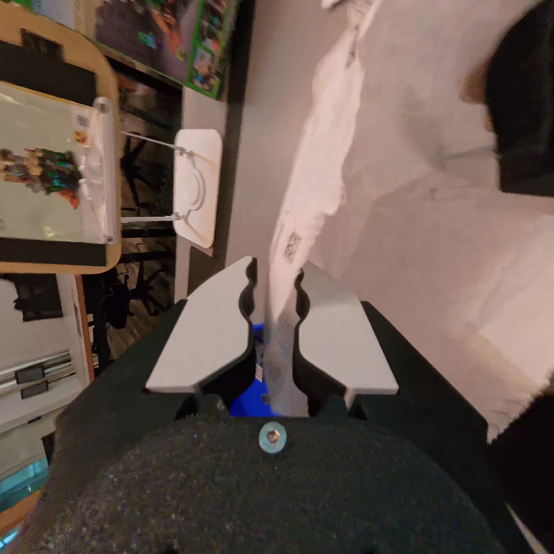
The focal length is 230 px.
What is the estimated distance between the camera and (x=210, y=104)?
16.92 inches

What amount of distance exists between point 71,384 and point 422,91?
581.4cm

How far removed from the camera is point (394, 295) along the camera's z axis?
27.0 cm

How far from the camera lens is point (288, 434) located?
50 mm

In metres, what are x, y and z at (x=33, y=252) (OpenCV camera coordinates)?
(-0.387, -0.038, 0.370)

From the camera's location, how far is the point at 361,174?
0.269m

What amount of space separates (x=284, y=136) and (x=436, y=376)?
35.6 centimetres

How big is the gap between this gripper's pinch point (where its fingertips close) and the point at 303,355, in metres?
0.080

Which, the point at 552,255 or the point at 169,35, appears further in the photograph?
the point at 169,35

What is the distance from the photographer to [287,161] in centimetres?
33.9

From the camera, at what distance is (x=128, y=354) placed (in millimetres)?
70

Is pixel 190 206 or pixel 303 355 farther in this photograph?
pixel 190 206

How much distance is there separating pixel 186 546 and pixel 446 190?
11.40 inches

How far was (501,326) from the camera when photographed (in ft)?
0.698

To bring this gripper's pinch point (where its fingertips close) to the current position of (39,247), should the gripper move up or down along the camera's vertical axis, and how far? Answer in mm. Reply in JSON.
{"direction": "up", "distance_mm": 37}

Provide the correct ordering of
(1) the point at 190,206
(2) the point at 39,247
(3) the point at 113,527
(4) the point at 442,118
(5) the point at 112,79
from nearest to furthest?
(3) the point at 113,527 → (4) the point at 442,118 → (5) the point at 112,79 → (2) the point at 39,247 → (1) the point at 190,206

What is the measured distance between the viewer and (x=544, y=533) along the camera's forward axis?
204 mm

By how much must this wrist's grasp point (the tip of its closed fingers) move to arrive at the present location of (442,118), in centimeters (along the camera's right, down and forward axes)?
(11.3, -9.7, 1.3)

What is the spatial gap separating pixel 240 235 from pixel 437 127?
0.329 metres

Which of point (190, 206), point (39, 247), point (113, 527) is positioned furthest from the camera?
point (190, 206)

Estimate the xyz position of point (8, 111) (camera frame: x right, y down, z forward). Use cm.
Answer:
(-34.1, -21.0, 29.5)

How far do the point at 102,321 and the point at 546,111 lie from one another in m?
2.077

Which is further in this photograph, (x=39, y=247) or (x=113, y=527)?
(x=39, y=247)

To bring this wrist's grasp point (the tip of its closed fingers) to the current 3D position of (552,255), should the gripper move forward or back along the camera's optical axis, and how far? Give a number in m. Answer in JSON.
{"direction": "forward", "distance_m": 0.044}

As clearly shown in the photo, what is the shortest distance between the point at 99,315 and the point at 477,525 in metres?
2.033

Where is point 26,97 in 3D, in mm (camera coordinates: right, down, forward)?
(-319, -229, 296)

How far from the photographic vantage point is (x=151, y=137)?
1983 mm
